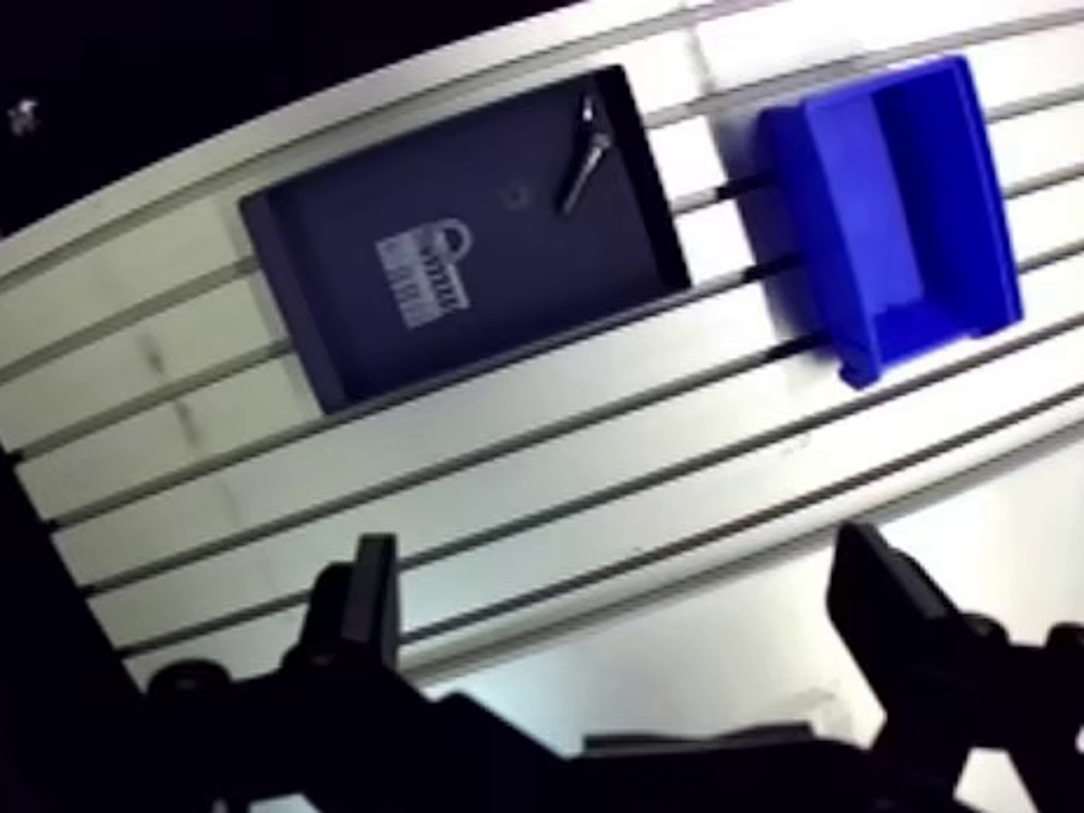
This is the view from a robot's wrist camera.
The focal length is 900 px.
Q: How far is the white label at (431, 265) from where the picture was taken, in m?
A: 0.476
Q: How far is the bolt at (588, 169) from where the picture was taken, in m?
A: 0.450
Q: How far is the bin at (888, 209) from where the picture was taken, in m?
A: 0.471
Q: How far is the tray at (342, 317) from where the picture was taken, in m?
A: 0.485
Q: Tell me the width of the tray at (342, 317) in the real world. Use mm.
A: 130
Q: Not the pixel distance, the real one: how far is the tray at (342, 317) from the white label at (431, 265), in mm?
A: 56
